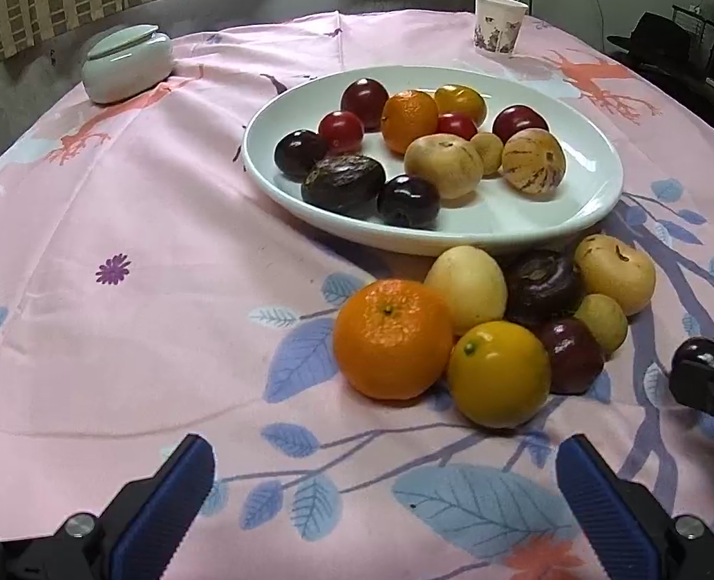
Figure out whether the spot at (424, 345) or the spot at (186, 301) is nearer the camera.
spot at (424, 345)
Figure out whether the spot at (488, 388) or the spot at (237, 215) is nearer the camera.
spot at (488, 388)
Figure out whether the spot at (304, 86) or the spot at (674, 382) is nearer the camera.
spot at (674, 382)
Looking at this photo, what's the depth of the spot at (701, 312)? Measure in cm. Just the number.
18.6
